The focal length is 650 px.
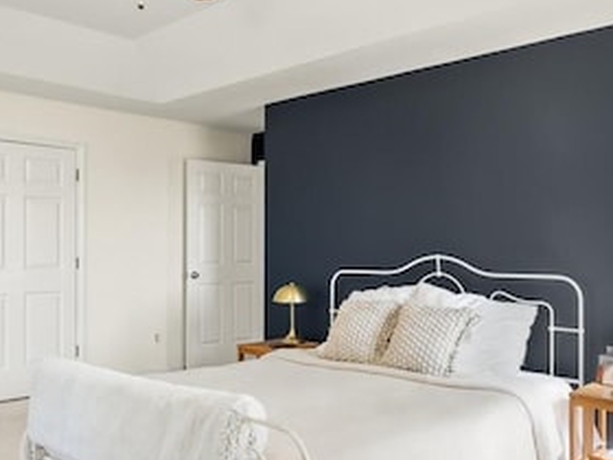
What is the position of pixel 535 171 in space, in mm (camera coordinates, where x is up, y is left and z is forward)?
(356, -1414, 3837)

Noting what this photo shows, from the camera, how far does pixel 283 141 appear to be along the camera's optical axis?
5.58 m

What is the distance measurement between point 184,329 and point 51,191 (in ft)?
5.78

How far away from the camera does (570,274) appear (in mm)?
3657

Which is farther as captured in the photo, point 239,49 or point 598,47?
point 239,49

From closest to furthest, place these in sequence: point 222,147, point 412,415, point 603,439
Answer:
point 412,415
point 603,439
point 222,147

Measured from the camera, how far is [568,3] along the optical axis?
317 centimetres

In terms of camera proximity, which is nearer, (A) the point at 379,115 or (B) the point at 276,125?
(A) the point at 379,115

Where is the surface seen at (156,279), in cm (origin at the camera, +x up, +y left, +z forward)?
(-48, 137, 648)

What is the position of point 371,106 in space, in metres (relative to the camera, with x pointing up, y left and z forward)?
(0.92, -0.51, 4.86)

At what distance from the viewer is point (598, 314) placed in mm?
3526

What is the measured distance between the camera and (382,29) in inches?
150

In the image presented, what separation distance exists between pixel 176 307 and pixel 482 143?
12.1 feet

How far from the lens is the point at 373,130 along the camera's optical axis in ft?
15.9

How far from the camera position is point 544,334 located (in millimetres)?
3765

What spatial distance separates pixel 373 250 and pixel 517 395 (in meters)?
2.00

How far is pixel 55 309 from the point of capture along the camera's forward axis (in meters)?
5.88

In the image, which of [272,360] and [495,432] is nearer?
[495,432]

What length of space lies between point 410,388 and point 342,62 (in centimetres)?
222

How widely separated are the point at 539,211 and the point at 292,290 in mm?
2041

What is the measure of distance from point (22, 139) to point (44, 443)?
317 centimetres

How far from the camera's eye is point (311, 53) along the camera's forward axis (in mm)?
4247

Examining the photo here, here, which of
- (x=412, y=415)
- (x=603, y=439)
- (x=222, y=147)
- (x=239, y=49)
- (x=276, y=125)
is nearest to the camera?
(x=412, y=415)
